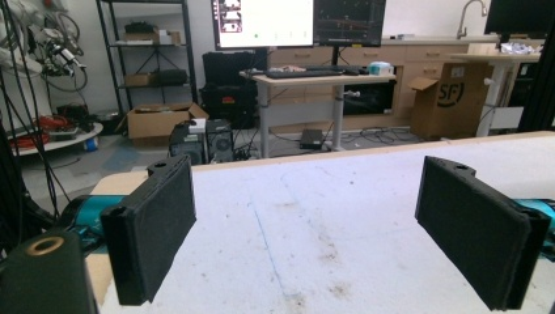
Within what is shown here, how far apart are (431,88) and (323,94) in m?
0.90

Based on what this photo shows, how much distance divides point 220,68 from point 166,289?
276.4cm

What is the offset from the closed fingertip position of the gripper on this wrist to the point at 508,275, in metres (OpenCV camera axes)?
(0.043, 0.021, -0.048)

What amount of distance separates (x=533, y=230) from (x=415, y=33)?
11.958 ft

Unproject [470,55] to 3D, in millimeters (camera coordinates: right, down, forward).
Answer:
(1395, -720, 2016)

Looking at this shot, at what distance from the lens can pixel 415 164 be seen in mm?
449

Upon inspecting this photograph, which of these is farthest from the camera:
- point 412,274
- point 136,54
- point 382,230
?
point 136,54

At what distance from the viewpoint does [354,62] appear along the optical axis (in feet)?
8.33

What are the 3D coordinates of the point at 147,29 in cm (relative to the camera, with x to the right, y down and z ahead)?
(-116.7, -114.5, 254.8)

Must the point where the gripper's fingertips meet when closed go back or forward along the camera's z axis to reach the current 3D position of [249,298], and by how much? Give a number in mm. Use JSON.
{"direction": "forward", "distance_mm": 101}

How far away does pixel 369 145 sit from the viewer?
232.8 centimetres

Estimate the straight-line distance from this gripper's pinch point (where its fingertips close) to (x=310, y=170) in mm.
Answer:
318

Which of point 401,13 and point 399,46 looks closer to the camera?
point 399,46

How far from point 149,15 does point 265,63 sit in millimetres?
1638

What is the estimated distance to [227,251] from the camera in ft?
0.86

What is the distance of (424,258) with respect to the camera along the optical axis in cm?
25.2

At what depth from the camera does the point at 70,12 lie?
2.55 meters

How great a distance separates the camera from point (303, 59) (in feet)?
8.11

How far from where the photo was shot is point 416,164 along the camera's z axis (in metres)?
0.45

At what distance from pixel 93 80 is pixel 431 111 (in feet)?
10.33

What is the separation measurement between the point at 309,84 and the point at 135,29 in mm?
2005

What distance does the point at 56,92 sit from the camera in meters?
2.65

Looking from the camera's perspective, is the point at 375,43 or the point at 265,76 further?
the point at 375,43

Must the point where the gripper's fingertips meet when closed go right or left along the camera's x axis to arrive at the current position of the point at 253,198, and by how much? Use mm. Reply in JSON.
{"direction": "left", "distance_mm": 39}

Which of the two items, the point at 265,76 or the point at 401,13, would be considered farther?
the point at 401,13

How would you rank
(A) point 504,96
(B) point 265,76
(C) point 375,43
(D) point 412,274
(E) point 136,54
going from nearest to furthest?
(D) point 412,274 < (B) point 265,76 < (C) point 375,43 < (A) point 504,96 < (E) point 136,54

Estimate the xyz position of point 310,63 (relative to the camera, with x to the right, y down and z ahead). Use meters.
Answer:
(0.305, -0.815, 2.496)
